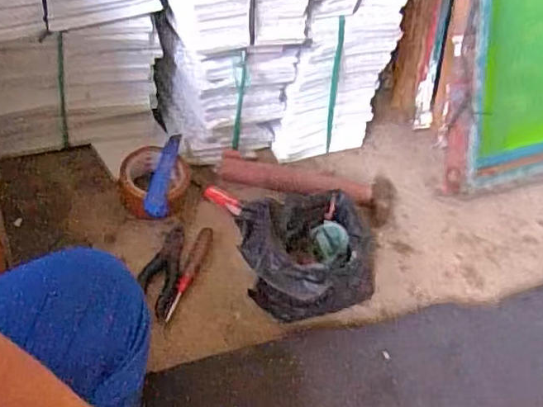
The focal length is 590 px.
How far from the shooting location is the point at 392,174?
0.943 m

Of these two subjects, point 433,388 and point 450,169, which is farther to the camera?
point 450,169

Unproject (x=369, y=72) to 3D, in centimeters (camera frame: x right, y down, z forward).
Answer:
(14.1, -19.6, 90.4)

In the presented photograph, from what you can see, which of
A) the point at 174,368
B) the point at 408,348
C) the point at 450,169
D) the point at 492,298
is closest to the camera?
the point at 174,368

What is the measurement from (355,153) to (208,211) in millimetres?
273

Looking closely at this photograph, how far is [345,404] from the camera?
2.310ft

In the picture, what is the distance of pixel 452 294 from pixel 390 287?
0.085 metres

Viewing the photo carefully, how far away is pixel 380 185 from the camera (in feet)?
3.006

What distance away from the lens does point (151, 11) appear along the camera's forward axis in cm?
77.9

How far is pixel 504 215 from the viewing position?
925 mm

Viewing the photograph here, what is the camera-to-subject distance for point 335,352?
0.733 m

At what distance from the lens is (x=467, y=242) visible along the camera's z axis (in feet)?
2.913

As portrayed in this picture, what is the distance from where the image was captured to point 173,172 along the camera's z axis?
2.781 feet

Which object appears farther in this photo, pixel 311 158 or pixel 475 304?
pixel 311 158

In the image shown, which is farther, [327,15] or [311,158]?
[311,158]

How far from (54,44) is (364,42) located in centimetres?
43.1

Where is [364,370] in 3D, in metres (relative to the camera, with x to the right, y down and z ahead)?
(0.110, 0.204, 0.728)

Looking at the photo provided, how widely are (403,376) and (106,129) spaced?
0.546 m

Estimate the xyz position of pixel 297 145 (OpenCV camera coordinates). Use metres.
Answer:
(0.036, -0.091, 0.951)

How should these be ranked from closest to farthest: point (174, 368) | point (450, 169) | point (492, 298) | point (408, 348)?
point (174, 368), point (408, 348), point (492, 298), point (450, 169)

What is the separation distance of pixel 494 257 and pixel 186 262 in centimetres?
44.1

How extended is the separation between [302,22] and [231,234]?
0.978 ft

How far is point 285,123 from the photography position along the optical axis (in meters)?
0.923
